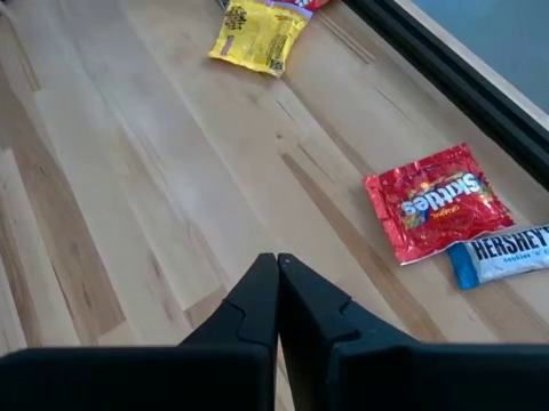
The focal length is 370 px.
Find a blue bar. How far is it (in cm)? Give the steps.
Position in the image: (524, 250)
Opposite edges: (522, 229), (531, 270)
Span in the image = √((531 - 522)² + (270 - 229)²) = 42 px
Real span ≈ 2.8 cm
Depth = focal length · real span / span in the image = 370 · 2.8 / 42 = 24.7 cm
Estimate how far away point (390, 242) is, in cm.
27.2
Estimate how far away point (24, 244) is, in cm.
34.4
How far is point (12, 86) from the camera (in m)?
0.417
